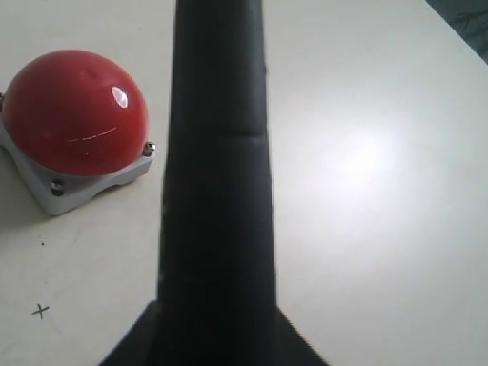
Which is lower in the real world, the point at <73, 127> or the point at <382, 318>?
It's the point at <382, 318>.
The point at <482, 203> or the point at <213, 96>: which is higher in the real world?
It's the point at <213, 96>.
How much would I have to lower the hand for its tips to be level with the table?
I'd estimate 18.3 centimeters.
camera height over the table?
The camera is at 29.1 centimeters.
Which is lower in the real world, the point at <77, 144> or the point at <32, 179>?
The point at <32, 179> is lower.
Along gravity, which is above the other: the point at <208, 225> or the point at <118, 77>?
The point at <208, 225> is higher.
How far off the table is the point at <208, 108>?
Its height is 23.7 centimeters.
